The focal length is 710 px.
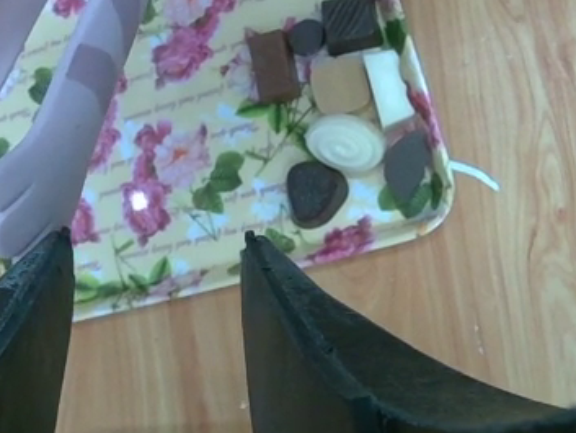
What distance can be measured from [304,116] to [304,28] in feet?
0.146

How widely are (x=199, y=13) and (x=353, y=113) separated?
0.337 feet

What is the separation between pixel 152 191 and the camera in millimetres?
384

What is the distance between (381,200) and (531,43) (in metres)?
0.099

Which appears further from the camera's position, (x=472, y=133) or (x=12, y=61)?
(x=472, y=133)

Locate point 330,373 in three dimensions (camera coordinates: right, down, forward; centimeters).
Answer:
(0.4, 1.7, 8.3)

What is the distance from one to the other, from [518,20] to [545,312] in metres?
0.134

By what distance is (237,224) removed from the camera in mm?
373

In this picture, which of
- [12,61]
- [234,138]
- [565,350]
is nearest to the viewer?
[12,61]

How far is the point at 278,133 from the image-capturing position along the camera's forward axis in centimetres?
36.8

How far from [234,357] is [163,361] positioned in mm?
40

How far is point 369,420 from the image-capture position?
0.065 m

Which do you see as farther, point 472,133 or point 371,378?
point 472,133

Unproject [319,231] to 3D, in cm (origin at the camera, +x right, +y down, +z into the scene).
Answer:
(1.4, 0.7, 36.4)

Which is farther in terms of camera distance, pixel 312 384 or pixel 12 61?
pixel 12 61

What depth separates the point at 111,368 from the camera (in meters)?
0.394

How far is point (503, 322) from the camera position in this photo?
0.347 m

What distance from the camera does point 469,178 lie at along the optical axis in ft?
1.152

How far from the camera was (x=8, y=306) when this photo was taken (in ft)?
0.314

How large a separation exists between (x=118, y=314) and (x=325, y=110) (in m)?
0.161

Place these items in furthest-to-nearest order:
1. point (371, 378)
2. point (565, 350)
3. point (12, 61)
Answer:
1. point (565, 350)
2. point (12, 61)
3. point (371, 378)

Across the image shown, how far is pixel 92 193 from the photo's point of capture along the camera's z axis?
0.393 metres

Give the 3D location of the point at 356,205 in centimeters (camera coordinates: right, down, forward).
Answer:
(3.2, -0.6, 36.0)
